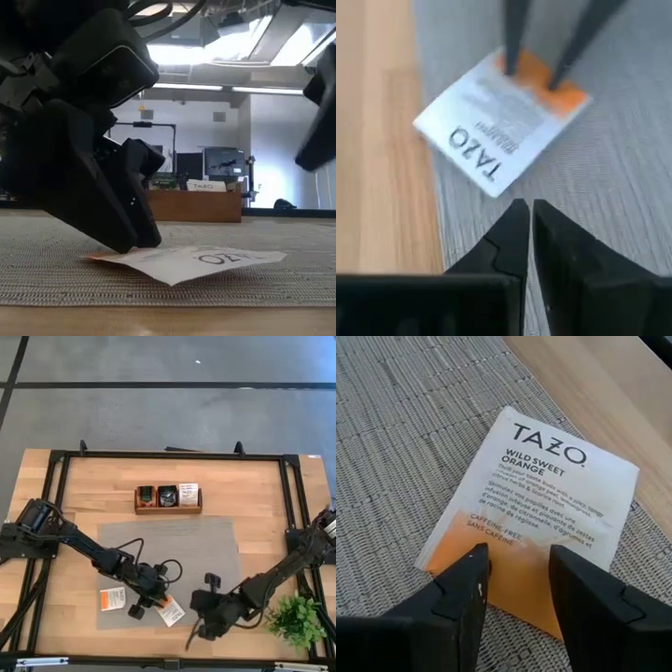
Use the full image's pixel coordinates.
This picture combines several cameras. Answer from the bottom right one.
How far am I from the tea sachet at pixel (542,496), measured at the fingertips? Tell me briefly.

About 26 millimetres.

